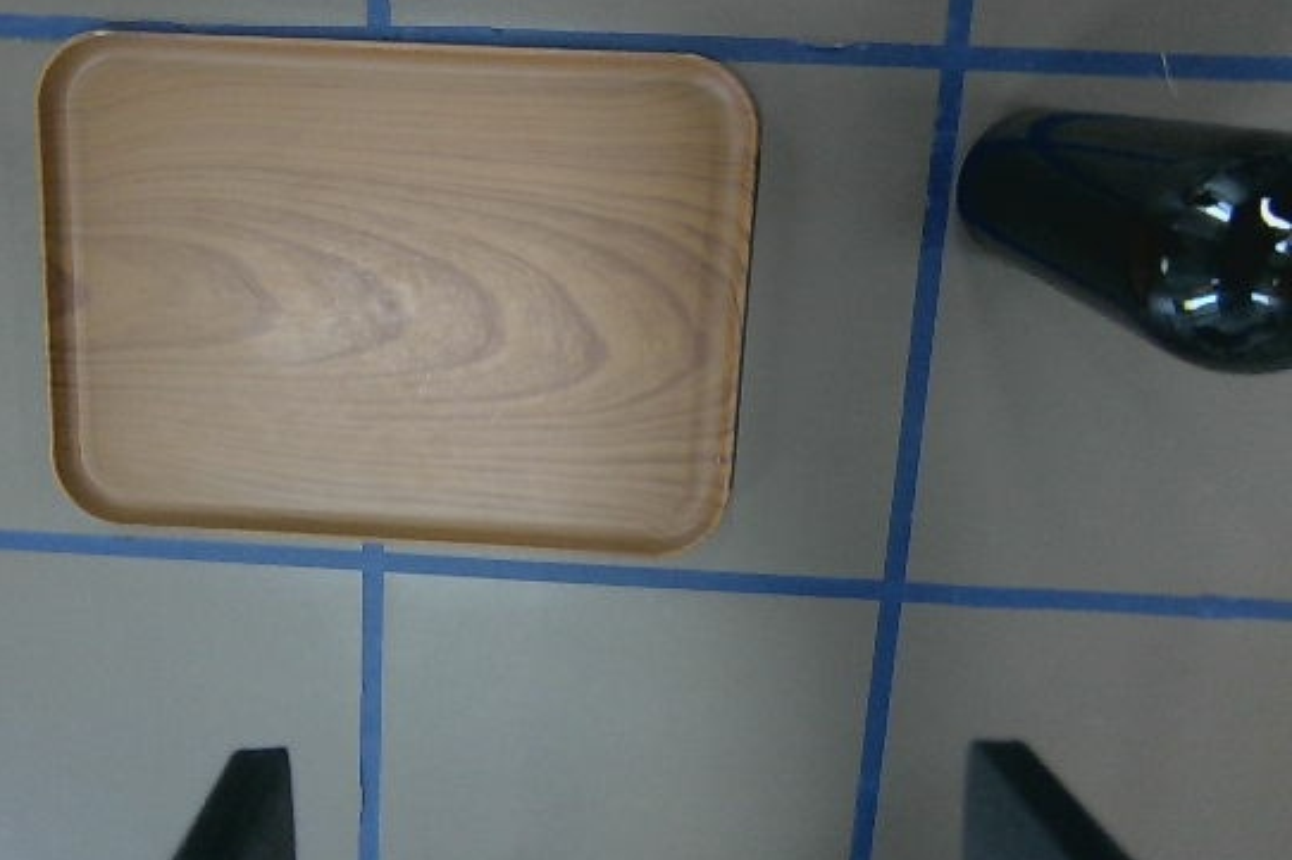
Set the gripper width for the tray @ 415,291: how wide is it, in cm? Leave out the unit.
22.3
